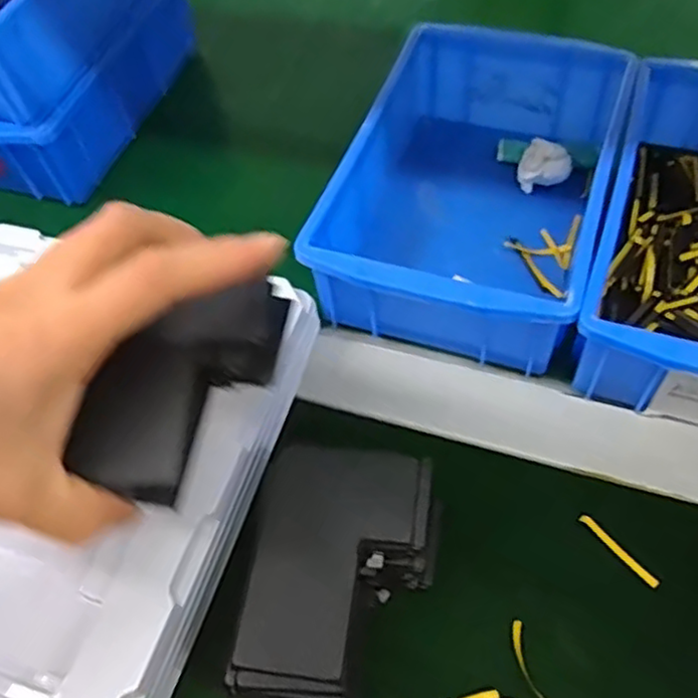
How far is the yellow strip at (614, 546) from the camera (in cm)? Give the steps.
Opposite edges: (579, 515), (658, 587)
True size ~ 4.5 cm
Size in pixels = sqrt((658 - 579)**2 + (587 - 515)**2) = 107 px
Focal length ~ 690 px
Depth = focal length * true size / size in pixels = 690 * 4.5 / 107 = 29.0 cm
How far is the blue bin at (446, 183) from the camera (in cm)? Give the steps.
Opposite edges: (502, 30), (420, 344)
True size ~ 18.2 cm
Size in pixels = sqrt((502 - 420)**2 + (344 - 30)**2) = 325 px
Depth = focal length * true size / size in pixels = 690 * 18.2 / 325 = 38.6 cm
